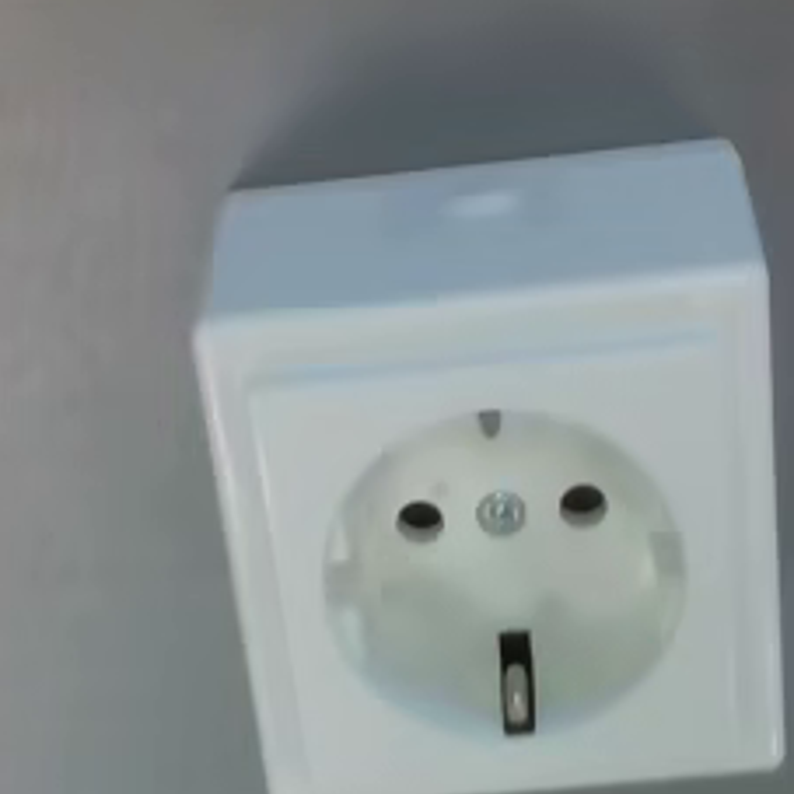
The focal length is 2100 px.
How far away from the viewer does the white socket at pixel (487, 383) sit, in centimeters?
22.2
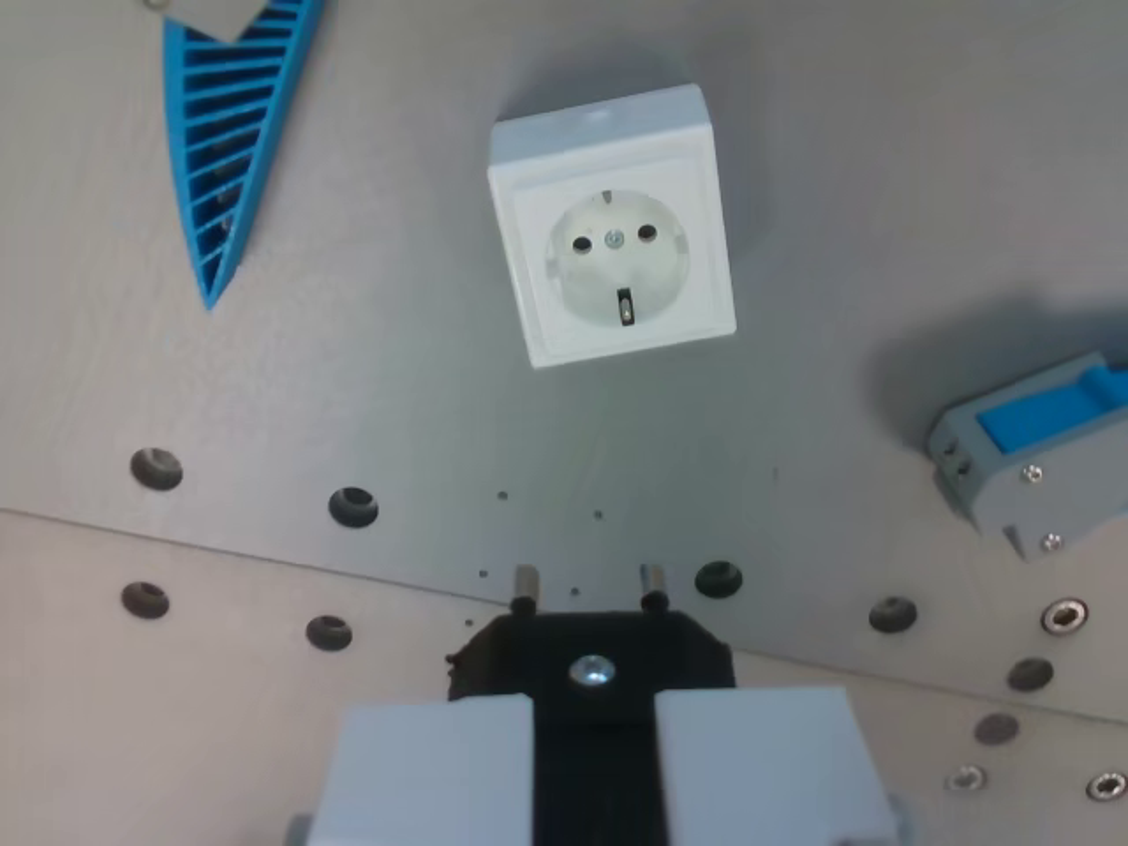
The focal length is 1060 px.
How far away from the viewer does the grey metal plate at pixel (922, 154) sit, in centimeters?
32.8
